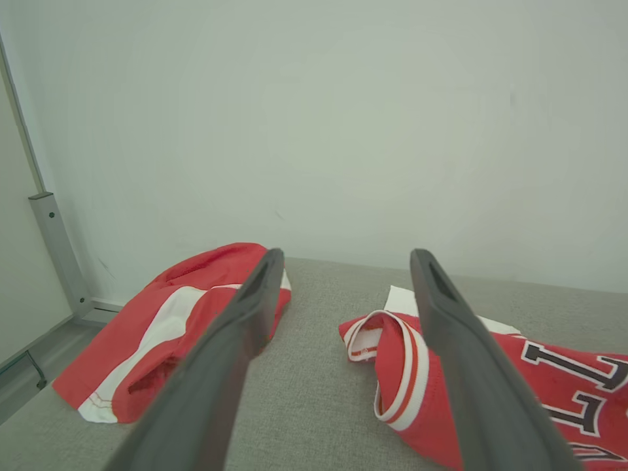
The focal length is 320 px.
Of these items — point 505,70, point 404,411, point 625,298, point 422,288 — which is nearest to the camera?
point 422,288

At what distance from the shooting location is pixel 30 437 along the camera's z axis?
236mm

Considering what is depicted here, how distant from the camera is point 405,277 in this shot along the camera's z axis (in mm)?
407

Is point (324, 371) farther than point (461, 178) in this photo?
No

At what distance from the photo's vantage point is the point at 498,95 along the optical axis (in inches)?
17.34

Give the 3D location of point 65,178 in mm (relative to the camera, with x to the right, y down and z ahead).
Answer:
(-528, -120, 695)

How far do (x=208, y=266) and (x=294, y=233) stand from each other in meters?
0.23

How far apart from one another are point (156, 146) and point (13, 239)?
328 millimetres

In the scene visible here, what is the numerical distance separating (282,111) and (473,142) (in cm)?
31.3

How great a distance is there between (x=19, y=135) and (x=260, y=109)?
46.7 centimetres

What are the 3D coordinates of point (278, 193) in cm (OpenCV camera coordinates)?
(-6.6, -7.7, 58.5)

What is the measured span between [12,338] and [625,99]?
114.6cm

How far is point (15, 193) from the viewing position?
61.9cm

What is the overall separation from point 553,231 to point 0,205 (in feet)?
3.21

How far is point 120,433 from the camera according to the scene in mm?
230

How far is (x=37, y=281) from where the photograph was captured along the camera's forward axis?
0.68m

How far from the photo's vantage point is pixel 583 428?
0.17 metres

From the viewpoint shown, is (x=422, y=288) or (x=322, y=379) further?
(x=322, y=379)

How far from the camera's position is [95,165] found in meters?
0.66

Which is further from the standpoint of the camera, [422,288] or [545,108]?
[545,108]

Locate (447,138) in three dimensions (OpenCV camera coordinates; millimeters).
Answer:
(209, -153, 480)

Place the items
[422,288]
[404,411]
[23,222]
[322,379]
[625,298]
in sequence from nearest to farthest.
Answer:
[422,288] < [404,411] < [322,379] < [625,298] < [23,222]

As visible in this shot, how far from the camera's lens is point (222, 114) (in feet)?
1.83
